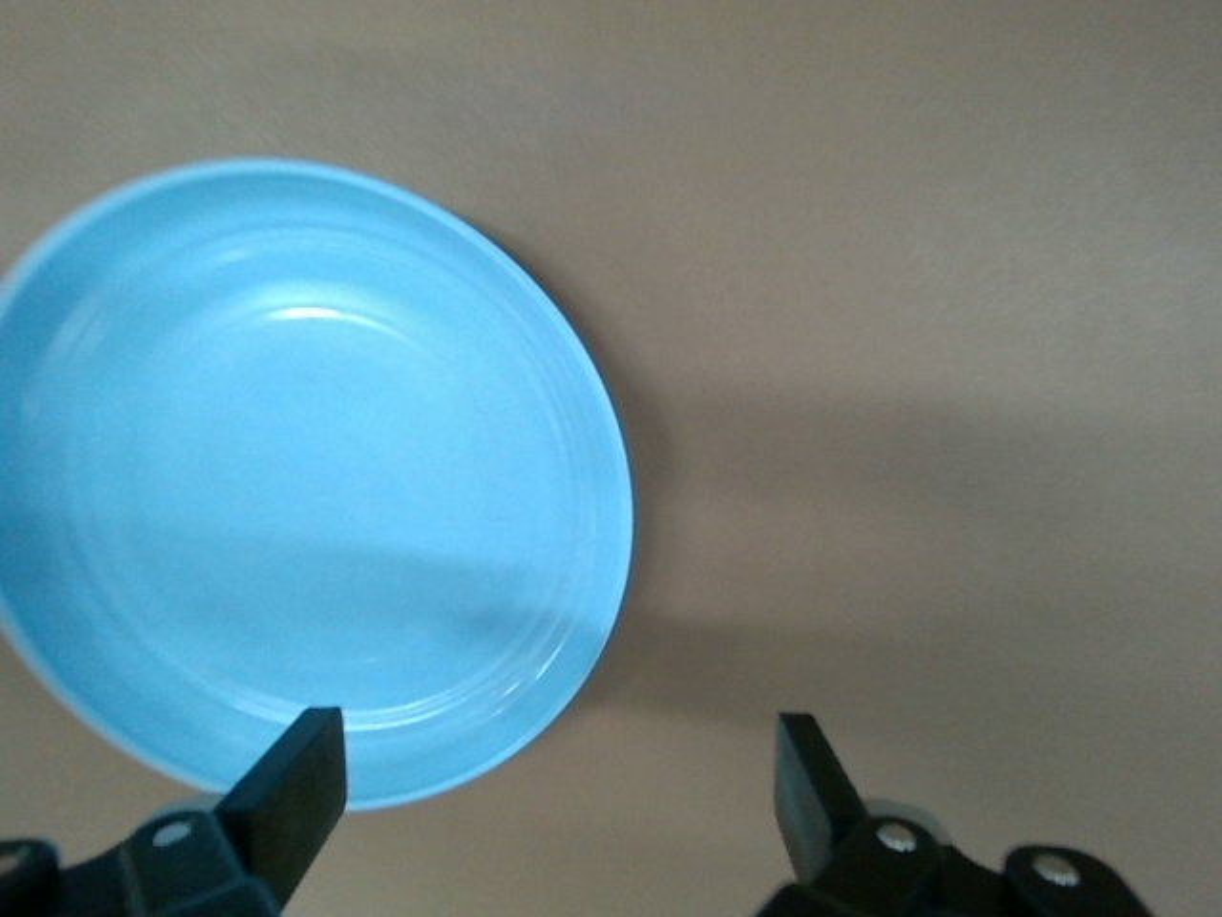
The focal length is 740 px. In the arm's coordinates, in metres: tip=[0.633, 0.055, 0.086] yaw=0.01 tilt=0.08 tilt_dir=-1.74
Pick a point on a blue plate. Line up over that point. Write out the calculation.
Blue plate: pixel (316, 467)
Going straight down, the gripper lands at: (582, 608)
Offset right in the image: about -0.085 m
Offset up in the image: about 0.045 m
Image right, in the arm's axes = (cos(yaw), sin(yaw)) = (cos(0.01), sin(0.01)) = (1.000, 0.010)
Image up, in the arm's axes = (-sin(yaw), cos(yaw)) = (-0.010, 1.000)
Move = offset right * image right + offset up * image up = -0.085 * (1.000, 0.010) + 0.045 * (-0.010, 1.000) = (-0.085, 0.044) m
New position = tip + move = (0.633, 0.055) + (-0.085, 0.044) = (0.548, 0.099) m
Distance to move = sqrt((-0.085)^2 + 0.044^2) = 0.096 m
Lined up to begin with (within 0.02 m)? 0.096 >= 0.02, so no
